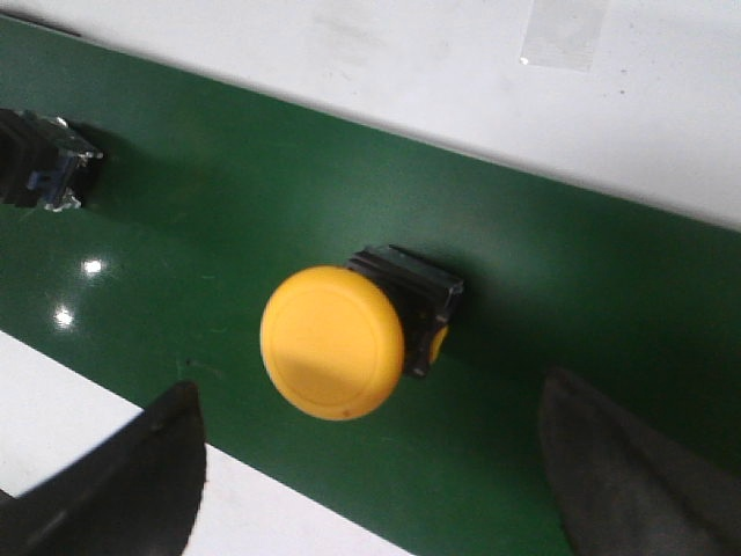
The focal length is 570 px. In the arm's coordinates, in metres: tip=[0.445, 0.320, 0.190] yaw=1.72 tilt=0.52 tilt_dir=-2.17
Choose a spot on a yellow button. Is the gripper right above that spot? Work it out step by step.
Yellow button: at (330, 330)
Spot straight below the gripper: (483, 346)
Gap right in the picture ~ -0.023 m
Gap up in the picture ~ 0.015 m
Picture right, in the arm's axes = (cos(yaw), sin(yaw)) = (cos(1.72), sin(1.72)) = (-0.149, 0.989)
Picture up, in the arm's axes = (-sin(yaw), cos(yaw)) = (-0.989, -0.149)
Move = gap right * picture right + gap up * picture up = -0.023 * (-0.149, 0.989) + 0.015 * (-0.989, -0.149) = (-0.011, -0.025) m
Goal = tip + move = (0.445, 0.320) + (-0.011, -0.025) = (0.434, 0.295) m
Distance to move = sqrt((-0.011)**2 + (-0.025)**2) = 0.027 m
Lined up (within 0.02 m)? 0.027 >= 0.02, so no
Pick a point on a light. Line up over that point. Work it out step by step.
Light: at (63, 317)
Spot straight below the gripper: (483, 346)
Gap right in the picture ~ -0.207 m
Gap up in the picture ~ 0.007 m
Picture right, in the arm's axes = (cos(yaw), sin(yaw)) = (cos(1.72), sin(1.72)) = (-0.149, 0.989)
Picture up, in the arm's axes = (-sin(yaw), cos(yaw)) = (-0.989, -0.149)
Move = gap right * picture right + gap up * picture up = -0.207 * (-0.149, 0.989) + 0.007 * (-0.989, -0.149) = (0.024, -0.206) m
Goal = tip + move = (0.445, 0.320) + (0.024, -0.206) = (0.469, 0.114) m
Distance to move = sqrt(0.024**2 + (-0.206)**2) = 0.207 m
Already lined up (within 0.02 m)? 0.207 >= 0.02, so no
